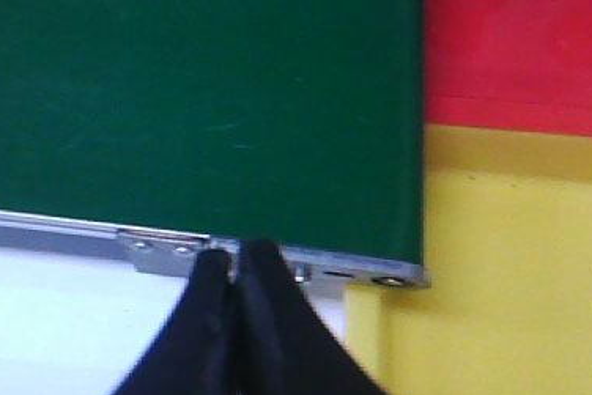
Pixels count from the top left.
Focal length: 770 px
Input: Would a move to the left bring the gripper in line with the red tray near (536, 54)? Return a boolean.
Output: False
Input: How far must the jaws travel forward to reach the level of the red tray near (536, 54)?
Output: 26.5 cm
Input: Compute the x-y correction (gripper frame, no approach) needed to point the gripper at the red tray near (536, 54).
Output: Right by 14.3 cm, down by 4.3 cm
